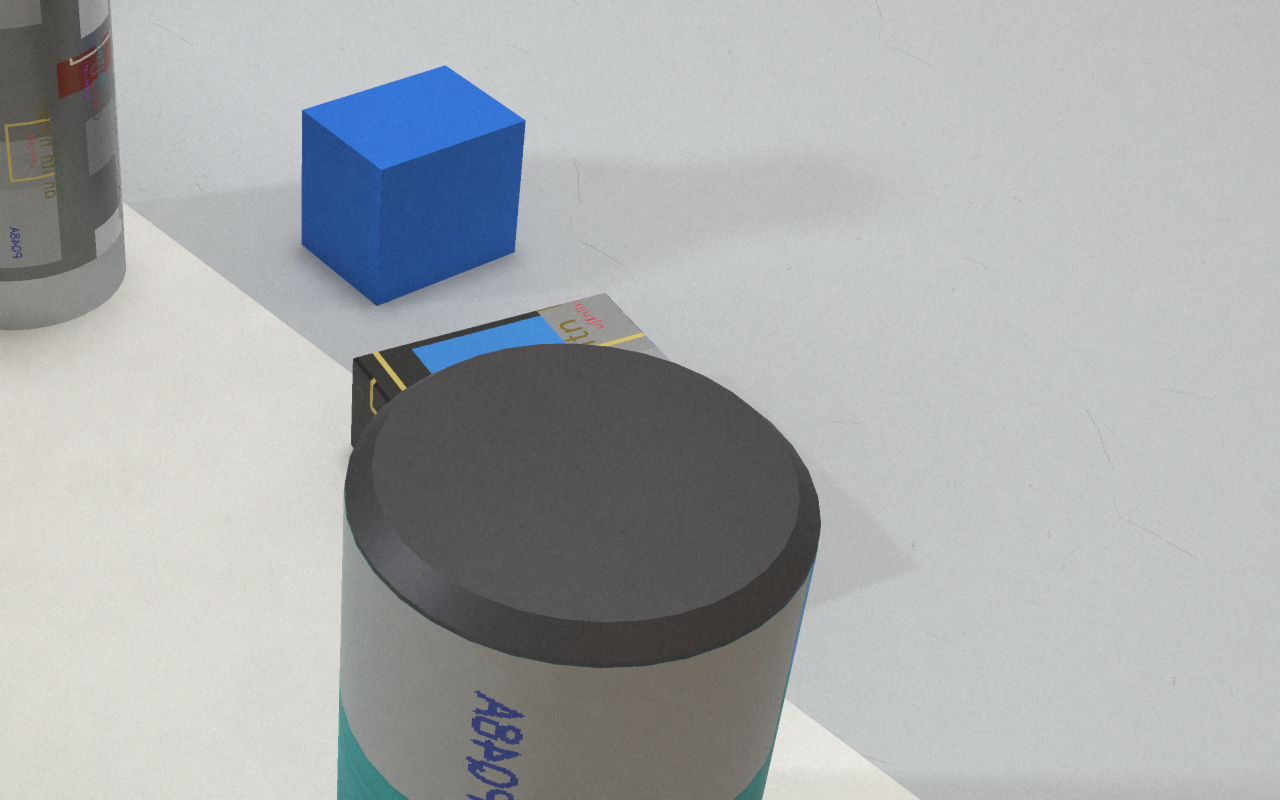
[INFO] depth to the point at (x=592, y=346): 327 mm
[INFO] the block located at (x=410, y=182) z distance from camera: 504 mm
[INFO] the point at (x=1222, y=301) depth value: 567 mm
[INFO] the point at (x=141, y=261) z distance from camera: 522 mm
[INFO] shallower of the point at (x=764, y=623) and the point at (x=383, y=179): The point at (x=764, y=623)
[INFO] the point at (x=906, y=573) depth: 459 mm
